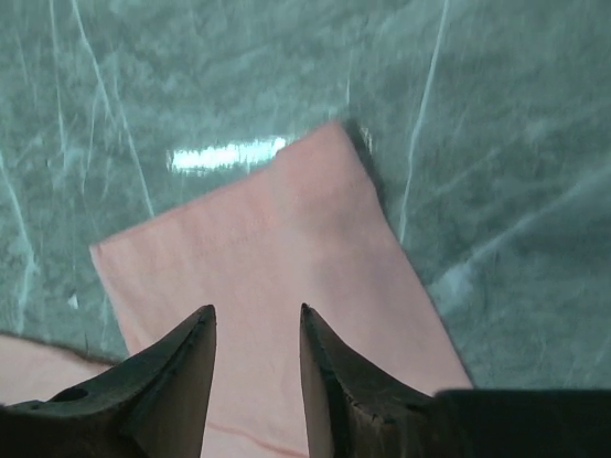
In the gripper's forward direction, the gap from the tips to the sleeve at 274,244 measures 62 mm.
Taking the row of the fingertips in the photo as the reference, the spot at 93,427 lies below it.
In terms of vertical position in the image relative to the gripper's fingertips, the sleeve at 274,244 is further up.
